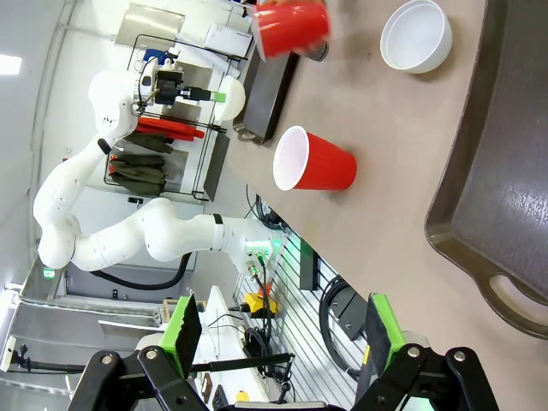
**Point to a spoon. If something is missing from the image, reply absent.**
absent

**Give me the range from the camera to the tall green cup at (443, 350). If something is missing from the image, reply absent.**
absent

